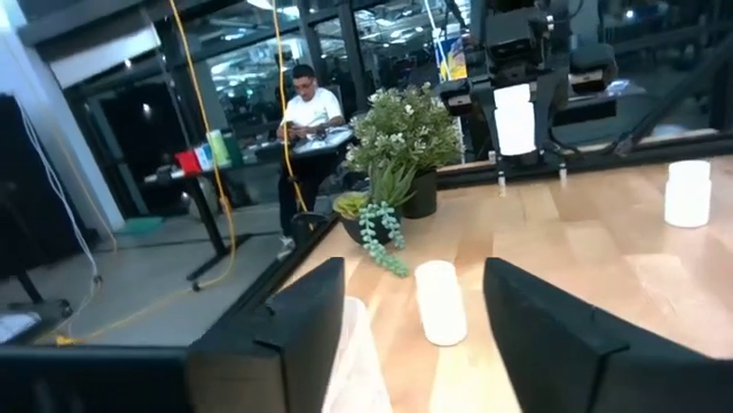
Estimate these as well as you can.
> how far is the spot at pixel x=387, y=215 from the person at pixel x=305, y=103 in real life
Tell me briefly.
Approximately 2.53 metres.
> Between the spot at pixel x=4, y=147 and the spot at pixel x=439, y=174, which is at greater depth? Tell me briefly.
The spot at pixel x=4, y=147.
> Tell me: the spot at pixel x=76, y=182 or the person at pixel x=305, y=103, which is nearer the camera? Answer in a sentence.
I'd say the person at pixel x=305, y=103.
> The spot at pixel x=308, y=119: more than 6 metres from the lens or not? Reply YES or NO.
NO
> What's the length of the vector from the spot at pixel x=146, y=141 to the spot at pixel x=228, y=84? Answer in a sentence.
That's roughly 1.15 metres.
